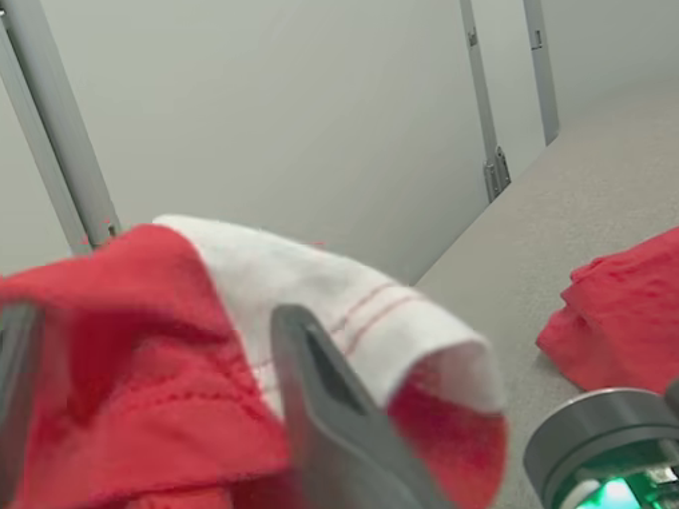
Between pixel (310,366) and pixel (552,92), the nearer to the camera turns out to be pixel (310,366).
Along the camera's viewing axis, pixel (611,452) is 7.2 inches out.
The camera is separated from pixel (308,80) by 40.9 inches.
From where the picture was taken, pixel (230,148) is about 34.9 inches away.
